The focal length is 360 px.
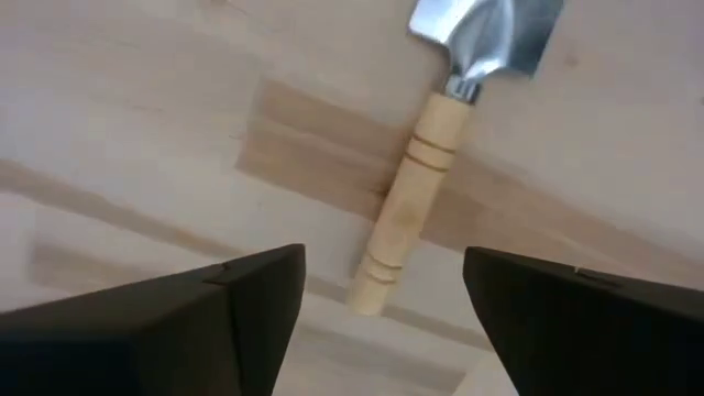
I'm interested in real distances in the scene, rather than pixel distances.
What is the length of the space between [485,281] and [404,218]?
0.05m

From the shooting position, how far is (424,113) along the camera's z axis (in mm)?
130

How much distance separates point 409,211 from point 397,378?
102 millimetres

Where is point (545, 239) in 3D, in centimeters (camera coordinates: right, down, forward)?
(8.4, 1.8, 15.4)

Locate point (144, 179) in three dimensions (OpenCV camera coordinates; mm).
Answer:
(-85, -8, 144)

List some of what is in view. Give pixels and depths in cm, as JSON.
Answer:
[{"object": "trowel", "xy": [417, 204], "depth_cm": 13.7}]

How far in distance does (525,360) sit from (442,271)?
0.08m

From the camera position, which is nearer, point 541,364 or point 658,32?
point 541,364

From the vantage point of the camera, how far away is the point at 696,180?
0.472ft

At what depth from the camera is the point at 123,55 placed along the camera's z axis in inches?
4.96

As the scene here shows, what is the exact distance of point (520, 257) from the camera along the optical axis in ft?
0.29

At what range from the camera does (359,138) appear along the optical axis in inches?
5.41

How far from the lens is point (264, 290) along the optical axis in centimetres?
7.6

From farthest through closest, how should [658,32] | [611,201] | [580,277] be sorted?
[611,201] → [658,32] → [580,277]

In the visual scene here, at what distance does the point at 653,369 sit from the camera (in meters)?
0.05

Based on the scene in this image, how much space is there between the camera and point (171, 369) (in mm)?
48

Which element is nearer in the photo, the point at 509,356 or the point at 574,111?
the point at 509,356
